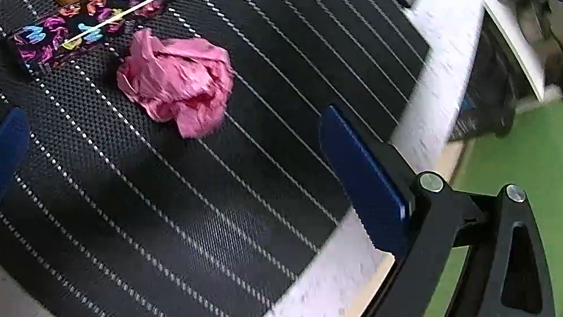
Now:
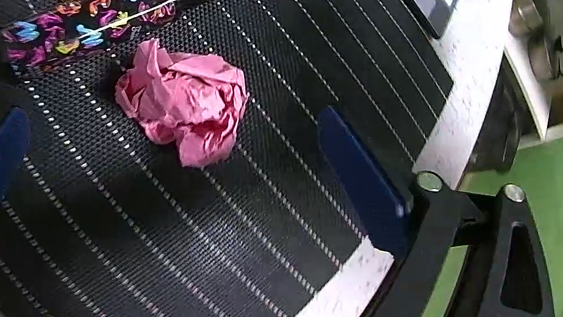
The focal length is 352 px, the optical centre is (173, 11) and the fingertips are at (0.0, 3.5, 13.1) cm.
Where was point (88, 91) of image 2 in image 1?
[93, 82]
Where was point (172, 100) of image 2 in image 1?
[166, 77]
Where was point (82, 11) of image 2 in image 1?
[82, 12]
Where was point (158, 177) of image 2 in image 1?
[161, 153]
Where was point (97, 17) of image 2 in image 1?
[95, 16]
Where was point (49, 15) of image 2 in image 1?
[53, 17]
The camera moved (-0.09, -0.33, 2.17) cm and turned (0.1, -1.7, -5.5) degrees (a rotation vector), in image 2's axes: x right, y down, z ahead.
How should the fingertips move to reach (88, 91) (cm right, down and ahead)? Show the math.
Same point in image 1: (93, 82)
Lens distortion: small
Without the rotation = (93, 82) rotated by (-0.1, 1.7, 5.5) degrees = (97, 75)
Disparity in y = 75 - 91 = -16 px
Pixels from centre = 75 - 11 = 64 px
Depth = (focal length × move down - pixels from centre × move ahead) / disparity = (352 × (-0.33) - 64 × 2.17) / (-16) = (-116.16 - 138.88) / (-16) = -255.04 / (-16) = 15.9 cm
Right of the camera ≈ -4.0 cm
Down from the camera ≈ 3.7 cm
From the fingertips = (right, down, depth) - fingertips = (-4.0, 3.7, 15.9) - (0.0, 3.5, 13.1) = (-4.0, 0.2, 2.8) cm
Between the fingers? no
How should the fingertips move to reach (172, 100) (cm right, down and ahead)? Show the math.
Same point in image 1: (166, 77)
Lens distortion: small
Without the rotation = (166, 77) rotated by (-0.1, 1.7, 5.5) degrees = (170, 77)
Disparity in y = 77 - 100 = -23 px
Pixels from centre = 77 - 11 = 66 px
Depth = (focal length × move down - pixels from centre × move ahead) / disparity = (352 × (-0.33) - 66 × 2.17) / (-23) = (-116.16 - 143.22) / (-23) = -259.38 / (-23) = 11.3 cm
Right of the camera = (x - centre x) × depth / focal length = (172 - 173) × 11.3 / 352 = 0.0 cm
Down from the camera = (y - centre y) × depth / focal length = (100 - 11) × 11.3 / 352 = 2.9 cm
From the fingertips = (right, down, depth) - fingertips = (0.0, 2.9, 11.3) - (0.0, 3.5, 13.1) = (0.0, -0.6, -1.8) cm
Between the fingers? yes
